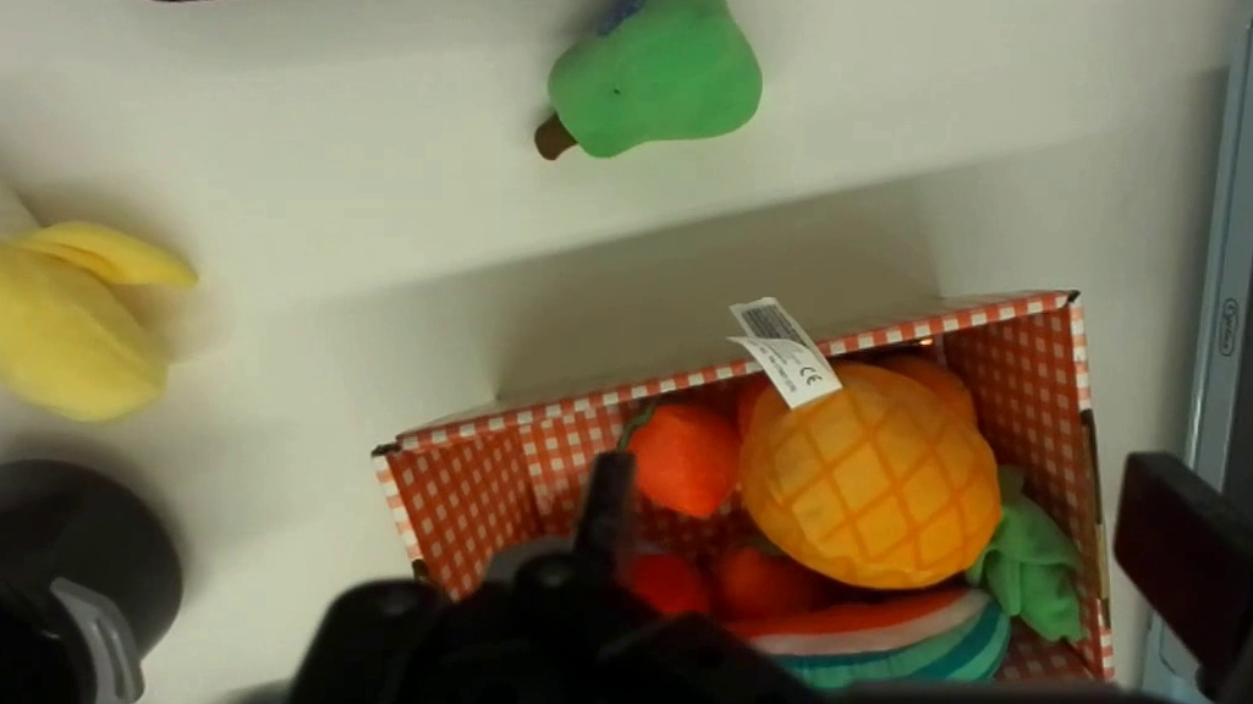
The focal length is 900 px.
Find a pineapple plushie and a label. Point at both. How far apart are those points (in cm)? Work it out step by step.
Pineapple plushie: pixel (868, 467), depth ≈ 30.4 cm
Label: pixel (775, 342), depth ≈ 30.2 cm
Difference across the image ≈ 5.3 cm
Depth difference = 30.4 - 30.2 = 0.2 cm
Distance = √(difference across the image² + depth difference²) = √(5.3² + 0.2²) = 5.3 cm
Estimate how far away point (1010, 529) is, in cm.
35.0
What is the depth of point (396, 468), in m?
0.33
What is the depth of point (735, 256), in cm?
41.5
